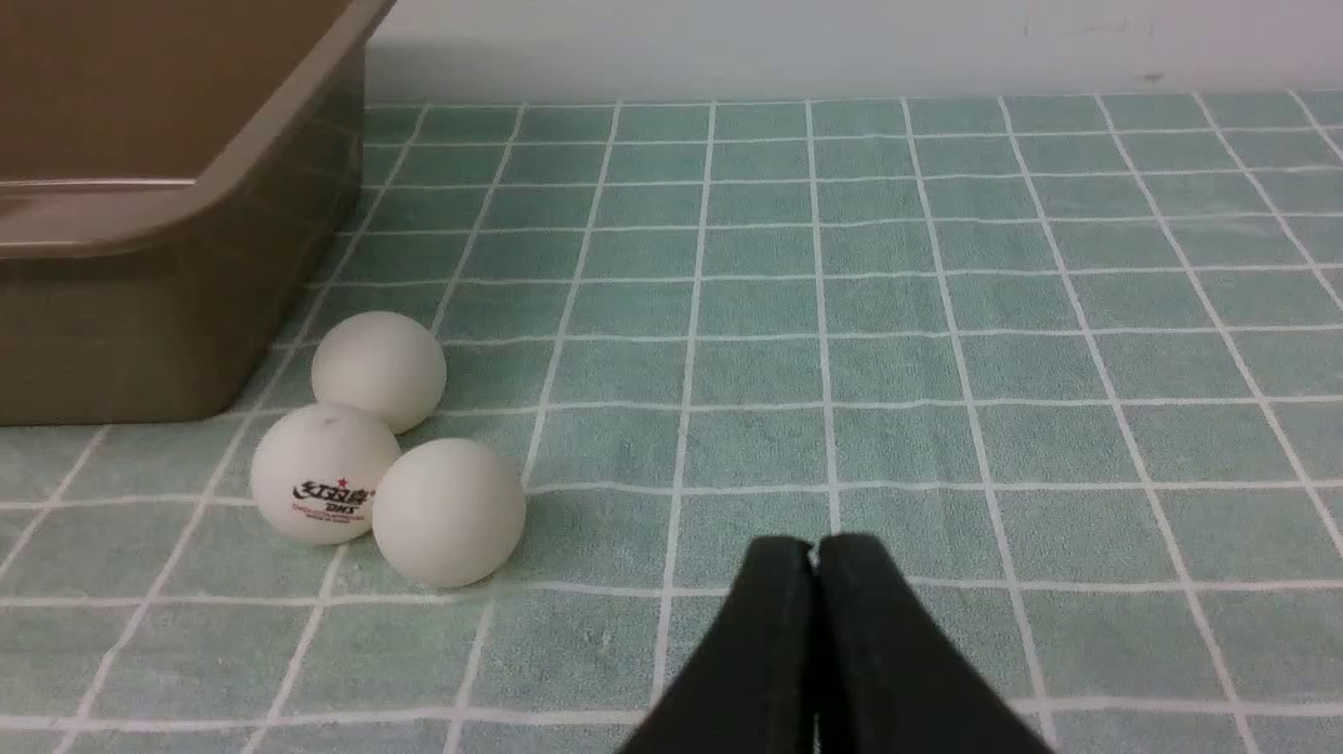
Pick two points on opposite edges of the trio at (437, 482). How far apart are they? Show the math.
True size ≈ 7.2 cm
Opposite edges: (312, 405), (521, 534)
Size in the image = √((521 − 312)² + (534 − 405)²) = 246 px
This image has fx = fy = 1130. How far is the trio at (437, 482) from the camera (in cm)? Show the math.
Distance = focal length × true size ÷ size in the image = 1130 × 7.2 ÷ 246 = 33.1 cm
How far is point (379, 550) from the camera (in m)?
0.328
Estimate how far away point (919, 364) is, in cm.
38.8
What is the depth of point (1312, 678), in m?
0.280
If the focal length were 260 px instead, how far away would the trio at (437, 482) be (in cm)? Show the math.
Distance = focal length × true size ÷ size in the image = 260 × 7.2 ÷ 246 = 7.6 cm
